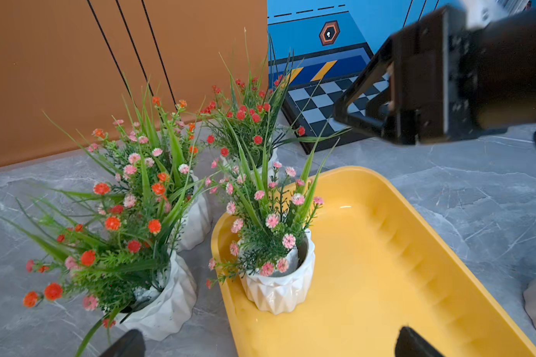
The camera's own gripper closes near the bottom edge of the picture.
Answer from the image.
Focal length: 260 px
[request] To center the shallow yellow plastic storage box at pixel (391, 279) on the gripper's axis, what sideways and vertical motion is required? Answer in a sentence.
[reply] Aligning the claw with the shallow yellow plastic storage box at pixel (391, 279) in the end effector's frame takes 6.2 inches right and 6.2 inches down.
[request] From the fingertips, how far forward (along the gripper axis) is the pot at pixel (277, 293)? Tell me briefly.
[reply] About 5.5 inches along the axis.
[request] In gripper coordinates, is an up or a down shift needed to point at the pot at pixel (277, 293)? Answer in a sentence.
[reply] In the tool frame, the vertical direction toward the pot at pixel (277, 293) is down.
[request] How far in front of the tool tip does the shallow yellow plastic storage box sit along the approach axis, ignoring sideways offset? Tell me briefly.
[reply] The shallow yellow plastic storage box: 7.7 inches.
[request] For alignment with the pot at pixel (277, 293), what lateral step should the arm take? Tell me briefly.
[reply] Roughly 0.3 inches right for the pot at pixel (277, 293).
